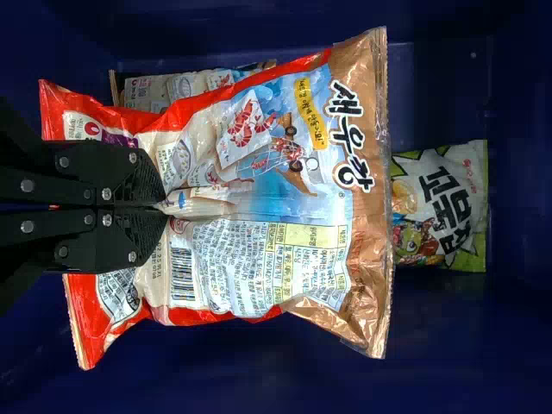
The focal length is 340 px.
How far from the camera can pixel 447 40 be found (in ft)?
0.900

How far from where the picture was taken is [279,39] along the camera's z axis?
268 millimetres

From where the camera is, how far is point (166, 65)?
11.44 inches

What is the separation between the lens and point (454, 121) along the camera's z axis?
275 millimetres

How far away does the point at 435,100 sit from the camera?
276 mm

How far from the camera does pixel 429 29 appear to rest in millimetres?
261

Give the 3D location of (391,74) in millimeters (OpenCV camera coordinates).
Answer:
(91, -107, 278)

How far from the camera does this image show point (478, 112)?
27.4 centimetres

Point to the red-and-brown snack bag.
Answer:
(276, 198)

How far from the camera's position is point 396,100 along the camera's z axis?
0.278m
